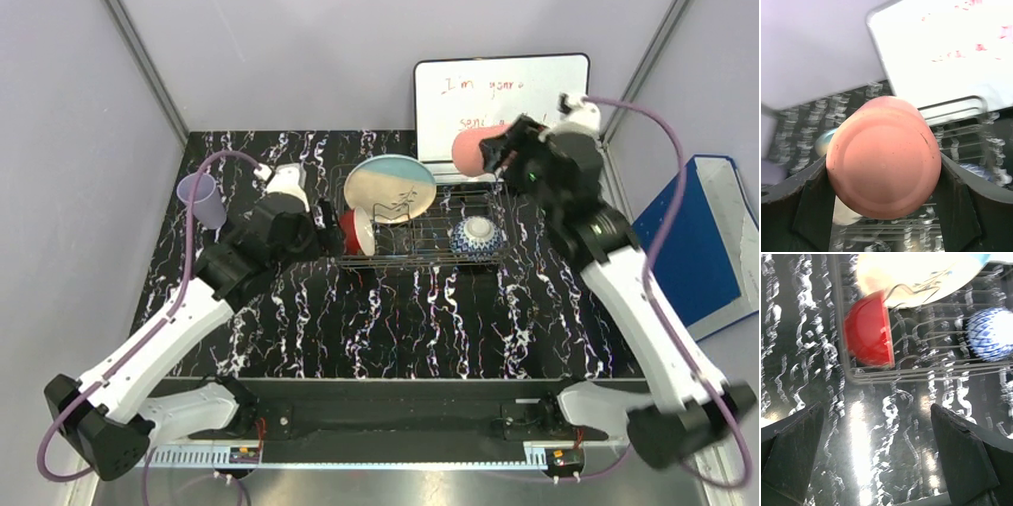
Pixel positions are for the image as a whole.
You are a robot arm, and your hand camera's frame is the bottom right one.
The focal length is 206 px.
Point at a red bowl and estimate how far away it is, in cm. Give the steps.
Position in the image: (868, 332)
Endpoints: (862, 298), (872, 366)
Apparent span = √((872 - 862)² + (366 - 298)²) = 69 px
Actual span ≈ 9.7 cm
Distance from the camera = focal length · actual span / apparent span = 206 · 9.7 / 69 = 29.0 cm
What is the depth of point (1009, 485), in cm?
6.3
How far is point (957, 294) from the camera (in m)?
0.459
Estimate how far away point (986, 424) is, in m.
0.448
